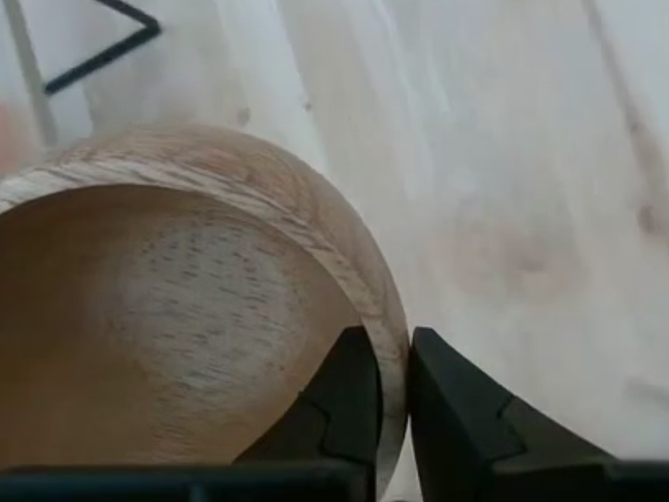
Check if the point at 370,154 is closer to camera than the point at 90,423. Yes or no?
No.
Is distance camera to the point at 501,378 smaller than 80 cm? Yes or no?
Yes.
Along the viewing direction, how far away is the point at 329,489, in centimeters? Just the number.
3.5
